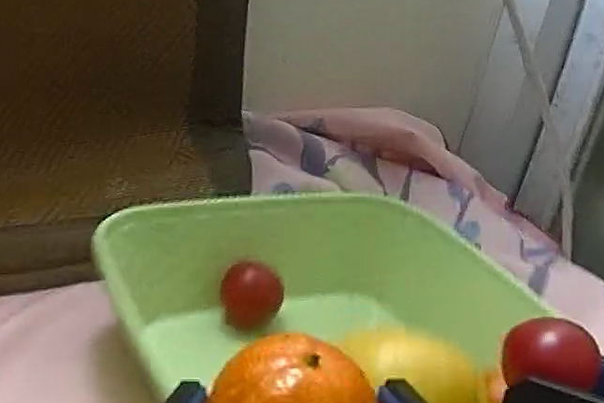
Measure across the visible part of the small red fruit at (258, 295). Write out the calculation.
Real size ≈ 3.0 cm
Opposite edges: (220, 295), (283, 295)
Size in the image = 283 - 220 = 63 px
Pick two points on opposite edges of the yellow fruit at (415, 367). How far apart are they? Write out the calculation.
Real size ≈ 5.4 cm
Opposite edges: (347, 336), (486, 400)
Size in the image = sqrt((486 - 347)^2 + (400 - 336)^2) = 153 px
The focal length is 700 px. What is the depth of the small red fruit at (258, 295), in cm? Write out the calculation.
Distance from the camera = focal length * real size / size in the image = 700 * 3.0 / 63 = 33.3 cm
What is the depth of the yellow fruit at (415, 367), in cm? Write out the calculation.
Distance from the camera = focal length * real size / size in the image = 700 * 5.4 / 153 = 24.7 cm
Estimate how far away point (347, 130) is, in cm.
49.3
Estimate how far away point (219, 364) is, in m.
0.31
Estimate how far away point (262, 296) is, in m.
0.32
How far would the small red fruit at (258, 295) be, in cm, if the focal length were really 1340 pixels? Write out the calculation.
Distance from the camera = focal length * real size / size in the image = 1340 * 3.0 / 63 = 63.8 cm
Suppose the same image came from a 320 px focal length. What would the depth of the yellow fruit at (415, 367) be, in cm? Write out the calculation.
Distance from the camera = focal length * real size / size in the image = 320 * 5.4 / 153 = 11.3 cm
